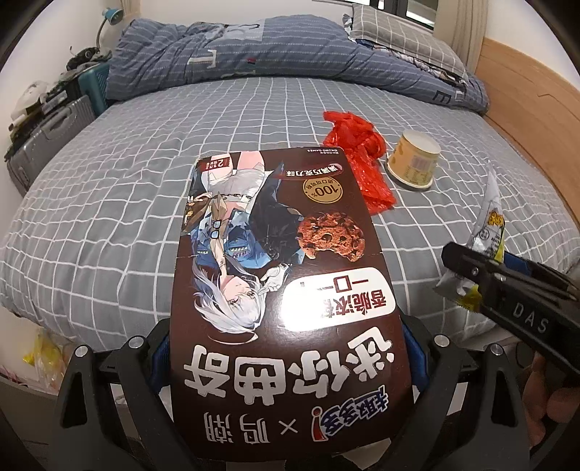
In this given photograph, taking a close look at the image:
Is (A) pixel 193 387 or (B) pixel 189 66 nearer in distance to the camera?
(A) pixel 193 387

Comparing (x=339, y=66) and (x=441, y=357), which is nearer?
(x=441, y=357)

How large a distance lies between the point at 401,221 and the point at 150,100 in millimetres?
905

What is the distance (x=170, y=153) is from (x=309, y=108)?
1.141 feet

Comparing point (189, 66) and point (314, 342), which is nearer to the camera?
point (314, 342)

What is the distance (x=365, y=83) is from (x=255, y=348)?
1.027m

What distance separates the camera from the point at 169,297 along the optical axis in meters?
0.176

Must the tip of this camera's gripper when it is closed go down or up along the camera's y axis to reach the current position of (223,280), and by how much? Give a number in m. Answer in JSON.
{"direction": "up", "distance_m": 0.019}

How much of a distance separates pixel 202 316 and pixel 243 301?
0.055ft

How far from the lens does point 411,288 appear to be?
192 millimetres

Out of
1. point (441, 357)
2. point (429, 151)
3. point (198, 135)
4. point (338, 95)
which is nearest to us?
point (441, 357)

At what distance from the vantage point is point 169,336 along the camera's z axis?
75 millimetres

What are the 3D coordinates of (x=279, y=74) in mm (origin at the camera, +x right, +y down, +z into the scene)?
(-35, -670, 736)

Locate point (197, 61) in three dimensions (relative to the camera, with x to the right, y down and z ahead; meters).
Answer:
(-0.365, -0.712, 0.631)

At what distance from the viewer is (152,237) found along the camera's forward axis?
209 mm

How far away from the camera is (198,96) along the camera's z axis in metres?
0.584

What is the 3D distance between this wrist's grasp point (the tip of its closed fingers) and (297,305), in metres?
0.054

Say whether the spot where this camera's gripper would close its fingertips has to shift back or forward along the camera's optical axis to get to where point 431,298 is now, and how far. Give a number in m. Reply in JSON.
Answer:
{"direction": "forward", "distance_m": 0.058}

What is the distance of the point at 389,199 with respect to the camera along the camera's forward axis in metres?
0.264

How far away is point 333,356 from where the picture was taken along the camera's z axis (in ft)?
0.223

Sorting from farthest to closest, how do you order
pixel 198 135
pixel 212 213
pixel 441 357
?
pixel 198 135 → pixel 212 213 → pixel 441 357

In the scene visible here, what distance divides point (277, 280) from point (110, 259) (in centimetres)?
22.3

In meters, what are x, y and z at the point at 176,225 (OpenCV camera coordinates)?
(-0.120, -0.014, 0.220)

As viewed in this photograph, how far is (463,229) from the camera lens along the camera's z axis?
0.789 ft

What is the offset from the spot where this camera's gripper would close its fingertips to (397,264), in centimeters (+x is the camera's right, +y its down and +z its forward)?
(11.1, -0.8, 7.5)

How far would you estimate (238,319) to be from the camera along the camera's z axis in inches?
2.95

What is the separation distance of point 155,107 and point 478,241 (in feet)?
2.713
